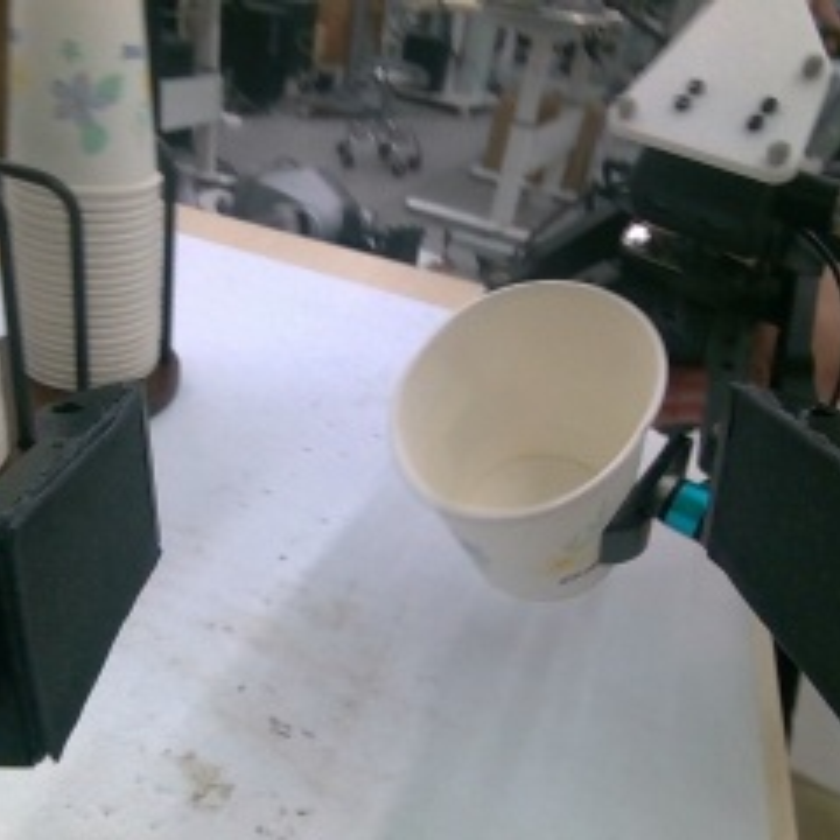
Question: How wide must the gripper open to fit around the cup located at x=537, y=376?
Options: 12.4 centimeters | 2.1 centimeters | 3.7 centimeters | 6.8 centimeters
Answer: 6.8 centimeters

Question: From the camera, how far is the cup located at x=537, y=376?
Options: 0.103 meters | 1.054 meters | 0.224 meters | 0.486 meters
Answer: 0.224 meters

